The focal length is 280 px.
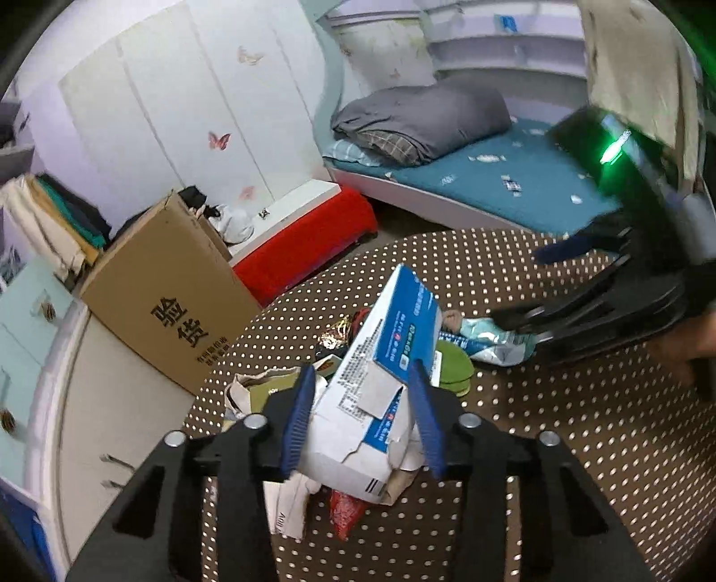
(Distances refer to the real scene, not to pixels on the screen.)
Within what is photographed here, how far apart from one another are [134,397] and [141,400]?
1.25 inches

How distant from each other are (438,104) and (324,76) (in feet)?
2.353

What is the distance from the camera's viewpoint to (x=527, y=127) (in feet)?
3.917

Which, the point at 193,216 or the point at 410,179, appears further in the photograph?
the point at 410,179

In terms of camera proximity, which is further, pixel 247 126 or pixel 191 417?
pixel 247 126

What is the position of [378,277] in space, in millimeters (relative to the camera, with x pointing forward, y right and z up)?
(301, 20, 23)

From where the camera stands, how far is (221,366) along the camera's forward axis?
0.283 m

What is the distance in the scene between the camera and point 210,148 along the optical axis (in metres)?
1.123

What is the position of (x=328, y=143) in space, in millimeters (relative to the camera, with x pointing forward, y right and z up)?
(1448, -186, 924)

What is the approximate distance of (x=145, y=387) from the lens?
2.223ft

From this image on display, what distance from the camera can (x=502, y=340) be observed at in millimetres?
194

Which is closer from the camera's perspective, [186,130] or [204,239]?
[204,239]

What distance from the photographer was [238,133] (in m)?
1.171

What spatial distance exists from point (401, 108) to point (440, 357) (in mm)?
1340

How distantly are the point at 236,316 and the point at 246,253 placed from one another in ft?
1.365

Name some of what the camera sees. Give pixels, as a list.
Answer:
- crumpled medicine-style carton (381, 394)

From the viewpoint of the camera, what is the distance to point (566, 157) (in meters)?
0.871

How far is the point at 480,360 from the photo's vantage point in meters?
0.192
